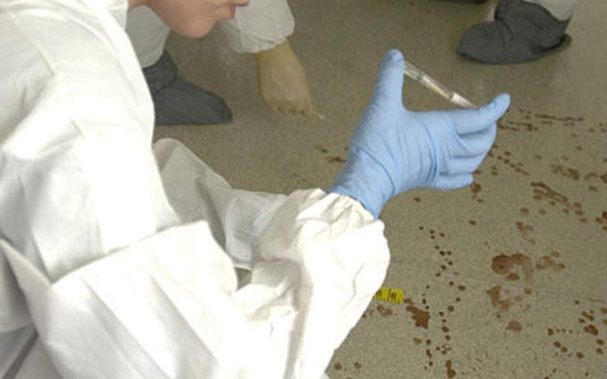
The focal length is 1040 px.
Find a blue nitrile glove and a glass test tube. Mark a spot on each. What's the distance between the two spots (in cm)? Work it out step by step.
Blue nitrile glove: pixel (413, 143), depth ≈ 96.9 cm
Glass test tube: pixel (436, 86), depth ≈ 104.8 cm
Difference across the image ≈ 6.9 cm
Depth difference = 104.8 − 96.9 = 7.9 cm
Distance = √(difference across the image² + depth difference²) = √(6.9² + 7.9²) = 10.5 cm
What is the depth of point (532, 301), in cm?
129.0
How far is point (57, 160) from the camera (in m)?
0.690
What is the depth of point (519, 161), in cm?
149.2
